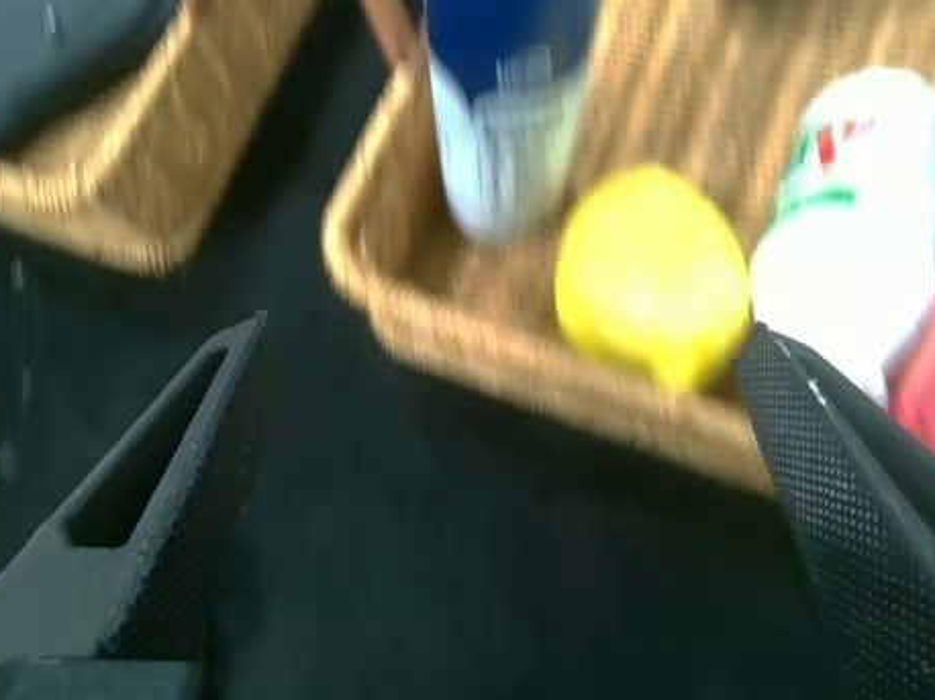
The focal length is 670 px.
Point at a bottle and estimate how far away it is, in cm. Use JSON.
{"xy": [511, 43], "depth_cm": 18.0}
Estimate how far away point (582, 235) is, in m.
0.23
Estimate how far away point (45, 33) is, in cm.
30.3
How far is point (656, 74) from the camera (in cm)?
29.6
